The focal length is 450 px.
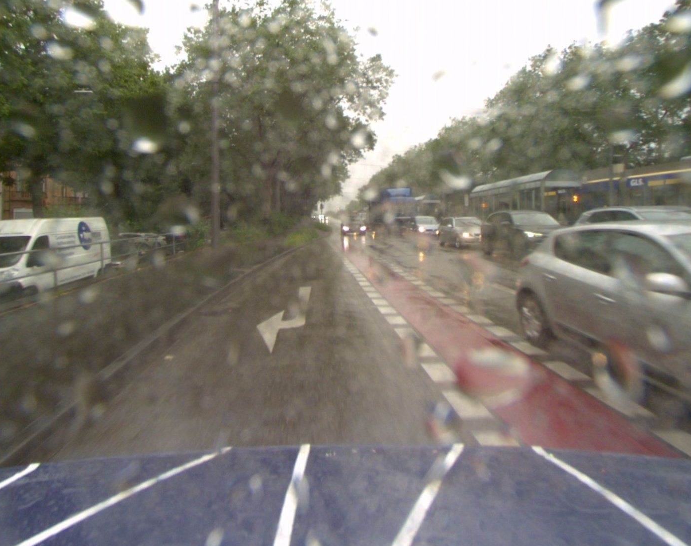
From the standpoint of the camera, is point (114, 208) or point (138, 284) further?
point (114, 208)

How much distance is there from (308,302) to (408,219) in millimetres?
26420

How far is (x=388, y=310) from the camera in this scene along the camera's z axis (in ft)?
27.9

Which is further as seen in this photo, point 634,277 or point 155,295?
point 155,295

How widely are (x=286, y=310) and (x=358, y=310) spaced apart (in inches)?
51.7

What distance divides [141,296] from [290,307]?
120 inches

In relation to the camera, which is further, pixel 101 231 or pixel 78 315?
pixel 101 231

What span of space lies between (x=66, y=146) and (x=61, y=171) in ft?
3.98

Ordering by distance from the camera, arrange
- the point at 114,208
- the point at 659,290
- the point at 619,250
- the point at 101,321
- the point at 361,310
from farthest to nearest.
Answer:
the point at 114,208 > the point at 361,310 > the point at 101,321 > the point at 619,250 > the point at 659,290

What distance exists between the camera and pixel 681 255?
13.3 feet

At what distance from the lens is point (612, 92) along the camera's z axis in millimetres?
47909

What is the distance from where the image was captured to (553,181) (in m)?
18.8

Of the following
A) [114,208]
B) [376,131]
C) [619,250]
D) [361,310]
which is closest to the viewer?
[619,250]

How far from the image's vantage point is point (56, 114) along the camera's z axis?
1904cm

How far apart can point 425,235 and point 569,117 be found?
29.7 meters

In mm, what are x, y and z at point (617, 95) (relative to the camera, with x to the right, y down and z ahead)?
(27594, -18344, 47238)

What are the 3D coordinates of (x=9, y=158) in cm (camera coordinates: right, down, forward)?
(-1678, -561, 2063)

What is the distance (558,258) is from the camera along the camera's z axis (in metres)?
5.37

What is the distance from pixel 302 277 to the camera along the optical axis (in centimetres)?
1302

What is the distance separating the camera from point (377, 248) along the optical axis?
74.8 feet

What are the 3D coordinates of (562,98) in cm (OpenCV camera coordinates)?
(2129, -1734, 4524)

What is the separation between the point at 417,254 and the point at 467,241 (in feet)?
7.73

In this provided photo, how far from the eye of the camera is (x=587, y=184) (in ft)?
61.9
